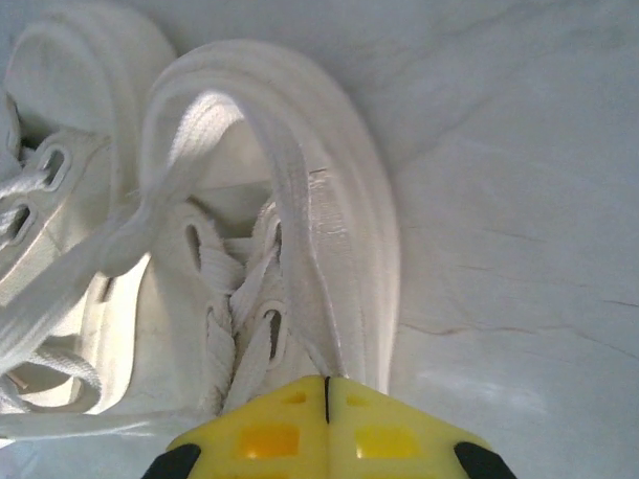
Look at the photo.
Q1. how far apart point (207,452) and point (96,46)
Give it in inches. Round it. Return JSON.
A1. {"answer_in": 7}

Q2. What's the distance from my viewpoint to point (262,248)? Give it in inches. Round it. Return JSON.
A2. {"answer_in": 6}

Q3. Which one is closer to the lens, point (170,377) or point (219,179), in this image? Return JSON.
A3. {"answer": "point (219,179)"}

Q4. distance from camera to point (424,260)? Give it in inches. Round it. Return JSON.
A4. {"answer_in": 7}

